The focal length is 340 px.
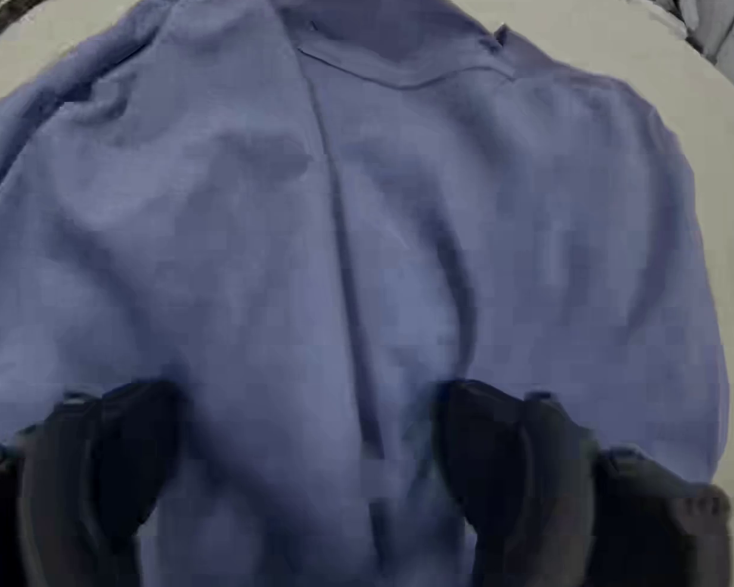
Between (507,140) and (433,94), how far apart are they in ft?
0.180

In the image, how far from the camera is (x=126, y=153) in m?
0.149

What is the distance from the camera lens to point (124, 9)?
0.585 feet

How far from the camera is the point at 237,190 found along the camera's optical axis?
154 mm

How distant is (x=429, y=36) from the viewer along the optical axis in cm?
18.9

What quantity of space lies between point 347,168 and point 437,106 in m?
0.077

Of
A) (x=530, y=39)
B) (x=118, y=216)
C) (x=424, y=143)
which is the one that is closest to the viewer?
(x=118, y=216)

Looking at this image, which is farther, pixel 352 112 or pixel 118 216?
pixel 352 112

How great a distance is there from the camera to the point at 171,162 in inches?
5.99

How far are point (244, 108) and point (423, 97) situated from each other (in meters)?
0.111

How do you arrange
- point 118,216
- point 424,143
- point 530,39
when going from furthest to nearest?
point 530,39, point 424,143, point 118,216

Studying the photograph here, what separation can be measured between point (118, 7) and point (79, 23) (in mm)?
47

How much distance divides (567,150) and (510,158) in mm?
51

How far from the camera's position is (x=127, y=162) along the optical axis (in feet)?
0.486

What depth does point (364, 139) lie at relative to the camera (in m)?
0.173

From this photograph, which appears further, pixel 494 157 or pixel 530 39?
pixel 530 39

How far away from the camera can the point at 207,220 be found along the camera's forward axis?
0.489 feet

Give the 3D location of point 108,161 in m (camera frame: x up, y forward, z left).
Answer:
(0.073, 0.146, 0.150)

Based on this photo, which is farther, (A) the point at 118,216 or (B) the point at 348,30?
(B) the point at 348,30

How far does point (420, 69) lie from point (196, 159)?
0.154 m

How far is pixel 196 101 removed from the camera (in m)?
0.161

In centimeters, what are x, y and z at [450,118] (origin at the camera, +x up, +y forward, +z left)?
(10.3, 18.4, -5.5)

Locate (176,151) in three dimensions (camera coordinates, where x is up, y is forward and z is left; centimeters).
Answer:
(7.6, 15.4, 10.4)
